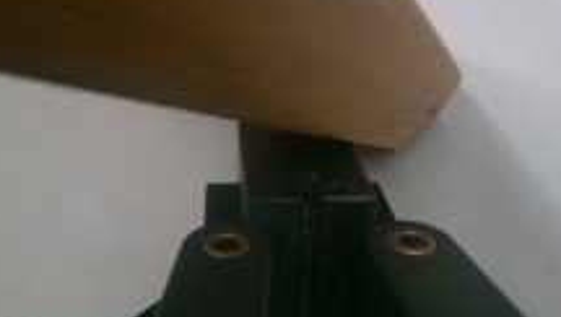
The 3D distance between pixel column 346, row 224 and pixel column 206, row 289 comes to 2 centimetres.
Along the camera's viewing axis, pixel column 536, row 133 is 13 centimetres out.
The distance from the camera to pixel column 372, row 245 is 7 centimetres.
